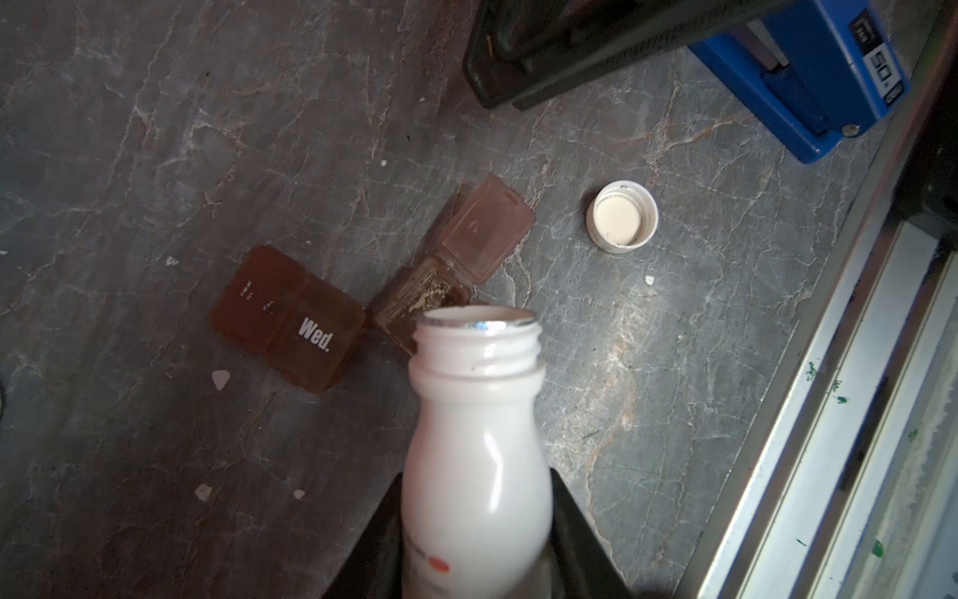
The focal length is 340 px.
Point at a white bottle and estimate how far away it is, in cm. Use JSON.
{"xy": [477, 485], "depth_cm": 6.3}
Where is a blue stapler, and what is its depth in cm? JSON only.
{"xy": [810, 67], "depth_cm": 15.8}
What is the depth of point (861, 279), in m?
0.177
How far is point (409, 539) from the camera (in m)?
0.068
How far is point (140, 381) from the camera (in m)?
0.160
